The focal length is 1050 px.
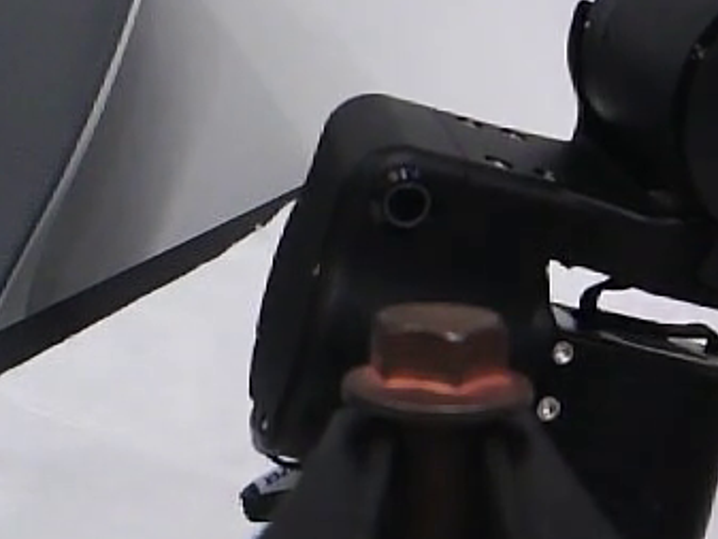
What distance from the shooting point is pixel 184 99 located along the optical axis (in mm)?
927

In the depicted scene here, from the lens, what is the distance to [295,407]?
0.214 m

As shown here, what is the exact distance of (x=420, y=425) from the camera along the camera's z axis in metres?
0.100

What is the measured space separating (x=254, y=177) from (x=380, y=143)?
730 mm

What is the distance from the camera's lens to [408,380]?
10.4cm

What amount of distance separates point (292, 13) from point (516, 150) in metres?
0.646

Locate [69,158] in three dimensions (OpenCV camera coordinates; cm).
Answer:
(-21.2, -8.2, 78.3)

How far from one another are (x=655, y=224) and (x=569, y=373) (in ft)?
0.117

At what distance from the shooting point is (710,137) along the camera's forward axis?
0.673ft

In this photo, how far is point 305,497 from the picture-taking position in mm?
96

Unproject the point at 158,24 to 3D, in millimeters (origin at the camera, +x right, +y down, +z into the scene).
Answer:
(-173, -212, 907)

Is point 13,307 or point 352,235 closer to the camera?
point 352,235

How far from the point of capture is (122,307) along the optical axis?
66.3cm

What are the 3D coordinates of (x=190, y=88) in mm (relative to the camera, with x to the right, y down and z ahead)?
(-147, -159, 919)

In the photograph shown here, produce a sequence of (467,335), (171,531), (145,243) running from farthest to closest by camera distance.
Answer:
1. (145,243)
2. (171,531)
3. (467,335)

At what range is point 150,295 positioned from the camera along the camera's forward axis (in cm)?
68.4

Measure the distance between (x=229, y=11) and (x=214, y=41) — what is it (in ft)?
0.106

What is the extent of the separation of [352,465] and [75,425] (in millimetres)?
467

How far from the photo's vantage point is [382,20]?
80.5 cm

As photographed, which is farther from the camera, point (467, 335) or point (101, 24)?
point (101, 24)

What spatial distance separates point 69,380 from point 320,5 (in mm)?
384

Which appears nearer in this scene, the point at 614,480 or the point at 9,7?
the point at 614,480

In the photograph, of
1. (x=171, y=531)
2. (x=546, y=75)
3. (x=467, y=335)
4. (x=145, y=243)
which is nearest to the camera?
(x=467, y=335)
